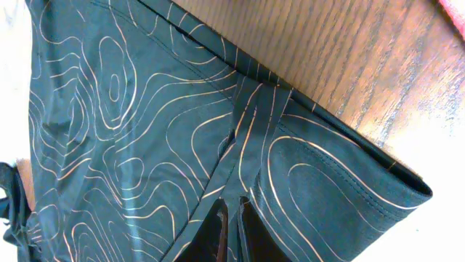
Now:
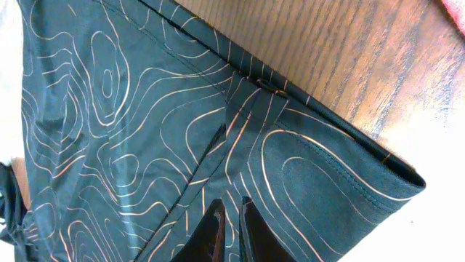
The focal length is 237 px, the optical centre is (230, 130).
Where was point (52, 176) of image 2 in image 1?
[57, 178]
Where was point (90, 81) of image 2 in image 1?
[97, 85]
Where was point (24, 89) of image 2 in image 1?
[32, 92]
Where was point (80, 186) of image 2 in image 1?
[85, 189]
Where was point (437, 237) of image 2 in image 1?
[443, 246]
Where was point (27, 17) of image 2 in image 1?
[37, 21]
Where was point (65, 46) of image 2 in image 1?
[74, 50]
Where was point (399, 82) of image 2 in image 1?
[405, 91]
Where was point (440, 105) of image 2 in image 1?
[446, 115]
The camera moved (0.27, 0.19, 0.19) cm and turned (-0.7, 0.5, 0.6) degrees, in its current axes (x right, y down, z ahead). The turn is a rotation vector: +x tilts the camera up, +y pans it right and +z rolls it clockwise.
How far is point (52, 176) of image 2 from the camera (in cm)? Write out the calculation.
In image 1: (57, 178)
Lens distortion: small
Corrected for the turn = (57, 178) rotated by (0.7, -0.5, -0.6) degrees = (55, 177)
Disparity in x = 55 - 52 = 3 px, too small to triangulate
Depth ≈ 31.7 cm
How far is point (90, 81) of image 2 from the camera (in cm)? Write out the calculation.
In image 1: (97, 85)
Lens distortion: small
Corrected for the turn = (97, 85) rotated by (0.7, -0.5, -0.6) degrees = (93, 83)
Disparity in x = 93 - 90 = 3 px, too small to triangulate
Depth ≈ 23.2 cm
